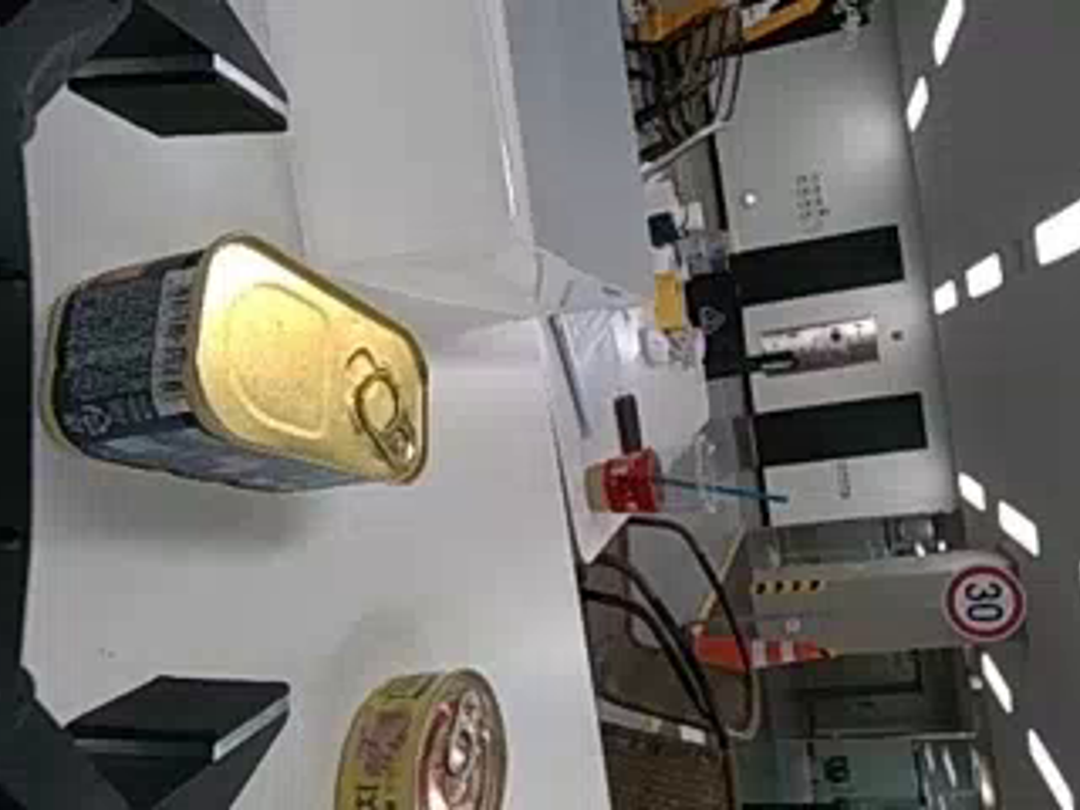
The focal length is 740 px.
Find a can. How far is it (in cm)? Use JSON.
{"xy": [234, 379], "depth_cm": 17.7}
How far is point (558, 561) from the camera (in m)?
0.503
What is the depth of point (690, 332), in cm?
165.9
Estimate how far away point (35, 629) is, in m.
0.170
